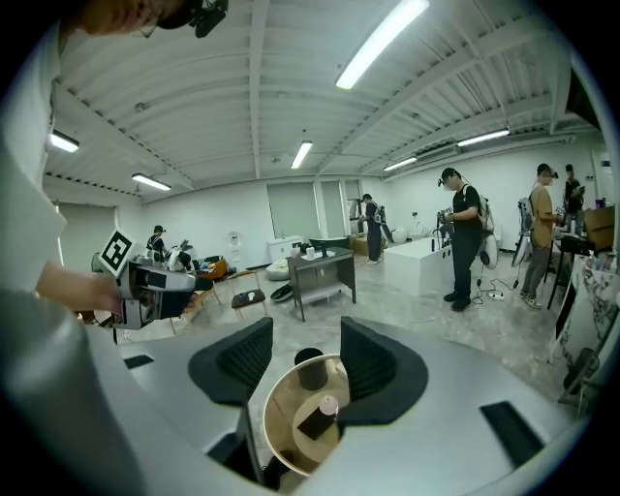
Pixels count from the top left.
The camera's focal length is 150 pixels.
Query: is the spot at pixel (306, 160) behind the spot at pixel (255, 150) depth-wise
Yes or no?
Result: yes
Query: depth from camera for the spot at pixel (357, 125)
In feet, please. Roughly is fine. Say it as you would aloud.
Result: seven feet
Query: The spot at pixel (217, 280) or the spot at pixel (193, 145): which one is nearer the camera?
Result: the spot at pixel (193, 145)
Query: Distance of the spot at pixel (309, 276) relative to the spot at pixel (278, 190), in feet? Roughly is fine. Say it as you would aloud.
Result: eleven feet
